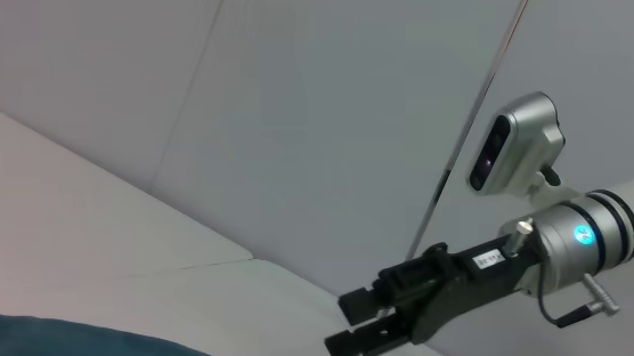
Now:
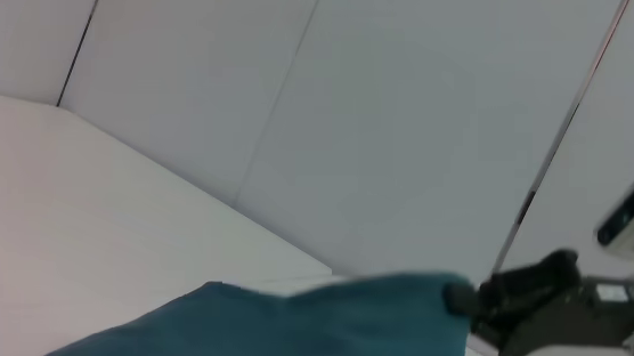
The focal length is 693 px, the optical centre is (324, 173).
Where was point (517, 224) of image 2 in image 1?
[433, 202]
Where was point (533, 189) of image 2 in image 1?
[448, 168]
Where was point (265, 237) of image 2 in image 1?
[182, 223]
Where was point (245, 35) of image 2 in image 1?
[157, 14]
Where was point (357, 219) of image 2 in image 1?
[277, 202]
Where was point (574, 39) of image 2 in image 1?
[485, 18]
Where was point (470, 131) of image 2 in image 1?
[387, 111]
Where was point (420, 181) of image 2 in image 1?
[339, 162]
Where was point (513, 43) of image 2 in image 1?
[427, 22]
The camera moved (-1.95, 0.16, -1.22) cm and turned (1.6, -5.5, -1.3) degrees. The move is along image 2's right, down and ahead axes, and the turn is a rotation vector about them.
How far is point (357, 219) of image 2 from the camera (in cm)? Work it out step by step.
In image 1: (277, 202)
Lens distortion: small
Without the rotation = (277, 202) rotated by (-1.6, 5.5, 1.3) degrees = (343, 221)
Shift in x = 343 − 357 = -14 px
Pixels from centre = 343 − 324 = 19 px
Depth = (focal length × move right − pixels from centre × move ahead) / shift = (693 × (-1.95) − 19 × (-1.22)) / (-14) = (-1351.35 − (-23.18)) / (-14) = -1328.17 / (-14) = 94.9 cm
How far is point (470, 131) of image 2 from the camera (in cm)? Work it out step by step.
In image 1: (387, 111)
Lens distortion: small
Without the rotation = (387, 111) rotated by (-1.6, 5.5, 1.3) degrees = (456, 132)
Shift in x = 456 − 470 = -14 px
Pixels from centre = 456 − 324 = 132 px
Depth = (focal length × move right − pixels from centre × move ahead) / shift = (693 × (-1.95) − 132 × (-1.22)) / (-14) = (-1351.35 − (-161.04)) / (-14) = -1190.31 / (-14) = 85.0 cm
